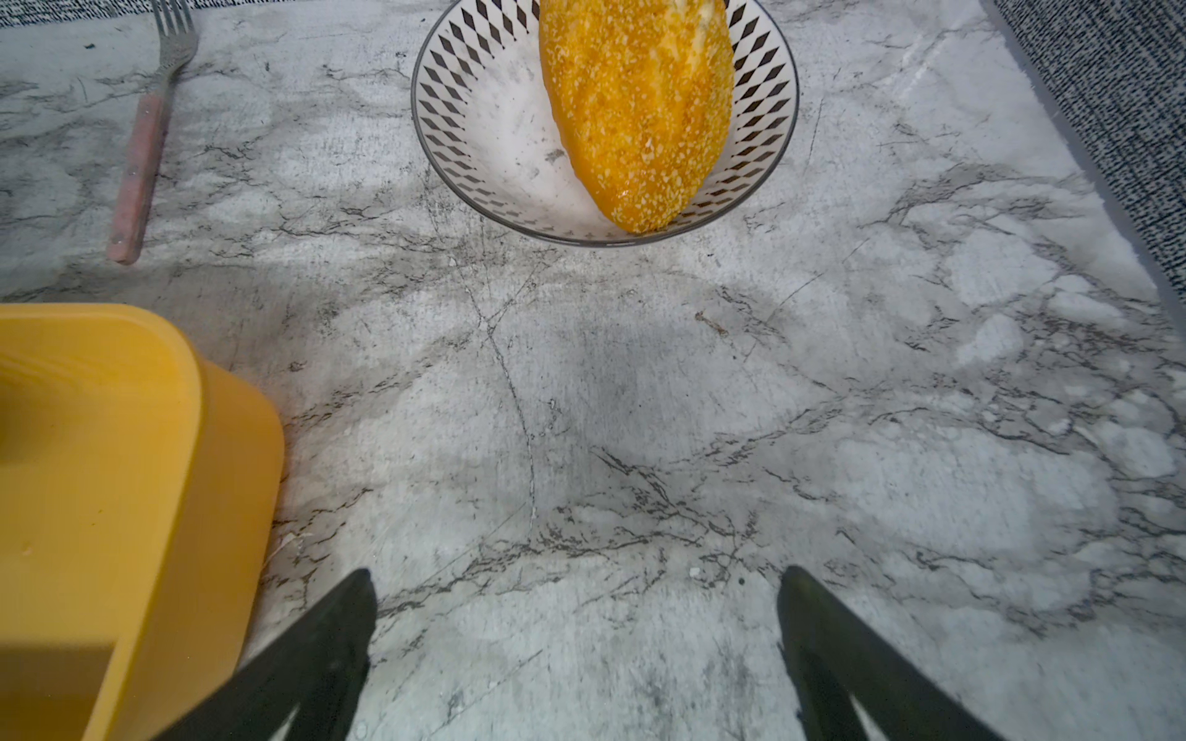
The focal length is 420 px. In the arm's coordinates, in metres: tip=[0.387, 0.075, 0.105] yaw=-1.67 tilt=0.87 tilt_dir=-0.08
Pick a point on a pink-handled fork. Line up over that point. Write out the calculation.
Pink-handled fork: pixel (125, 240)
Spot straight below the gripper: (585, 576)
Gap right in the image ≈ -0.269 m
Gap up in the image ≈ 0.162 m
Image right, in the arm's axes = (cos(yaw), sin(yaw)) = (cos(-1.67), sin(-1.67)) = (-0.099, -0.995)
Image up, in the arm's axes = (-sin(yaw), cos(yaw)) = (0.995, -0.099)
Move = gap right × image right + gap up × image up = -0.269 × (-0.099, -0.995) + 0.162 × (0.995, -0.099) = (0.188, 0.252) m
Target = tip + move = (0.387, 0.075) + (0.188, 0.252) = (0.575, 0.327) m
Length of the move = √(0.188² + 0.252²) = 0.314 m
Lined up to begin with (within 0.02 m)? 0.314 ≥ 0.02, so no
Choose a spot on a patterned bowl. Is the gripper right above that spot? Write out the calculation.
Patterned bowl: pixel (488, 132)
Spot straight below the gripper: (585, 576)
Gap right in the image ≈ -0.060 m
Gap up in the image ≈ 0.229 m
Image right, in the arm's axes = (cos(yaw), sin(yaw)) = (cos(-1.67), sin(-1.67)) = (-0.099, -0.995)
Image up, in the arm's axes = (-sin(yaw), cos(yaw)) = (0.995, -0.099)
Move = gap right × image right + gap up × image up = -0.060 × (-0.099, -0.995) + 0.229 × (0.995, -0.099) = (0.234, 0.037) m
Target = tip + move = (0.387, 0.075) + (0.234, 0.037) = (0.621, 0.112) m
Length of the move = √(0.234² + 0.037²) = 0.237 m
Lined up (within 0.02 m)? 0.237 ≥ 0.02, so no
